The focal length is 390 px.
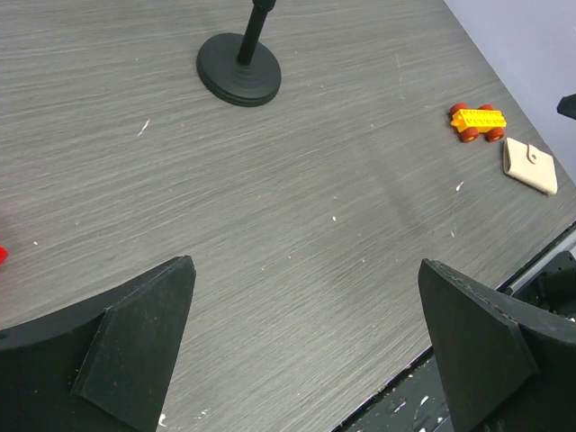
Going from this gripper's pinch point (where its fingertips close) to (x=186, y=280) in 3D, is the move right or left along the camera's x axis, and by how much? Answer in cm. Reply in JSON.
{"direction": "left", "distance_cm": 4.3}

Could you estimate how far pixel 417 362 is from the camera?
443 mm

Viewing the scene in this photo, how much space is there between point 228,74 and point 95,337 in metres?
0.448

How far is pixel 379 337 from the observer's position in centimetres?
43.6

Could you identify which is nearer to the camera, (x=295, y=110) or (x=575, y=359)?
(x=575, y=359)

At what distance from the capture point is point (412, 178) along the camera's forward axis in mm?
550

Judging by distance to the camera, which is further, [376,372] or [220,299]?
[376,372]

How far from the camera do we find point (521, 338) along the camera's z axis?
75 mm

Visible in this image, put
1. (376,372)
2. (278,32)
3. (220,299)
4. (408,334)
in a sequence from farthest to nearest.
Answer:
(278,32) → (408,334) → (376,372) → (220,299)

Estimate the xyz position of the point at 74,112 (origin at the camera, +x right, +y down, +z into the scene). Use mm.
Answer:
(-221, -108, 416)

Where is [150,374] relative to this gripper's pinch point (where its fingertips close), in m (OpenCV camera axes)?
(-0.045, 0.026, -0.037)

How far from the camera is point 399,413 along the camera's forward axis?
40.9 centimetres

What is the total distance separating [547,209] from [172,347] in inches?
27.67

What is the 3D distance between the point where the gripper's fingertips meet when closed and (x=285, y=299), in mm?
275

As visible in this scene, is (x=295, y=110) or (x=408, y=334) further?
(x=295, y=110)

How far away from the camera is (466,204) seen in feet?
1.864

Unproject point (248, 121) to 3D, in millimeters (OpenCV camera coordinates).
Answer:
(-48, -117, 487)

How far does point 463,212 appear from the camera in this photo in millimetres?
559

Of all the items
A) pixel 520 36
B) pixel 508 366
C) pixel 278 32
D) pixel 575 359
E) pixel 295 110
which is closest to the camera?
pixel 575 359

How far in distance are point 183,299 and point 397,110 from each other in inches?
21.07

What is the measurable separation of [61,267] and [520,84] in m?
0.825

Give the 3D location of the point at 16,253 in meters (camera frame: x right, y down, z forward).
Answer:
(-0.234, 0.032, 0.349)

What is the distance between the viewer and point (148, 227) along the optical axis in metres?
0.396

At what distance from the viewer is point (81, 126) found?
41.2cm

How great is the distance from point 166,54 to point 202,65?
0.047 metres

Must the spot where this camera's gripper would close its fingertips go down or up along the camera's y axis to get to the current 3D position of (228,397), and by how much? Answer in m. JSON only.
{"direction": "down", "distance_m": 0.149}

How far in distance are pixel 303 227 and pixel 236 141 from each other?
130 millimetres
